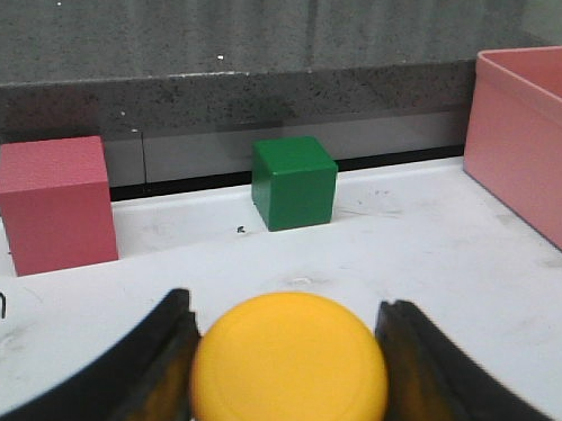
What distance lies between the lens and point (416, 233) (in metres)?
0.403

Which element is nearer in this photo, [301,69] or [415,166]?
[301,69]

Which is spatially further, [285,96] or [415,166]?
[415,166]

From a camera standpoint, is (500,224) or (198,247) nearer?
(198,247)

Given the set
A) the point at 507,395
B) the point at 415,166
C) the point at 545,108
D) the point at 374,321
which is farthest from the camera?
the point at 415,166

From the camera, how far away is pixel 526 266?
37.7cm

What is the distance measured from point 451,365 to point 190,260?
29.1cm

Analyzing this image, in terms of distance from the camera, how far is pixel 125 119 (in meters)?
0.383

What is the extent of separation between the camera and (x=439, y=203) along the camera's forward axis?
440mm

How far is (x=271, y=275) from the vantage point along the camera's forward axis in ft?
1.167

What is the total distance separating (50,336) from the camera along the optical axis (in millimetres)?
304

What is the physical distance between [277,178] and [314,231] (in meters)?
0.053

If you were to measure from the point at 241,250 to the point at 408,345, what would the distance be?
0.284m

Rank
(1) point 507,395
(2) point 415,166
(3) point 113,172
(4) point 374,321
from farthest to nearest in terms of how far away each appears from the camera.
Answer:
(2) point 415,166
(3) point 113,172
(4) point 374,321
(1) point 507,395

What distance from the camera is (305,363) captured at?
100 mm

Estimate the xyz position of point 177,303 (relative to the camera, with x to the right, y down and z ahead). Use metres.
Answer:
(-0.020, 0.018, 0.109)

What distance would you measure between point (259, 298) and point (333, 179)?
278 mm

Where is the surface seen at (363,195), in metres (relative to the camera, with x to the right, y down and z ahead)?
(0.066, -0.012, 0.444)

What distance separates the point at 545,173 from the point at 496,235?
0.183ft

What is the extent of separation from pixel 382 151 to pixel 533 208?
133 mm

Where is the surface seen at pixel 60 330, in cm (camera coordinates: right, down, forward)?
(-12.0, 6.5, 30.7)

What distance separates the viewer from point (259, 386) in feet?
0.314

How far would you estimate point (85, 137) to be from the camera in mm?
368
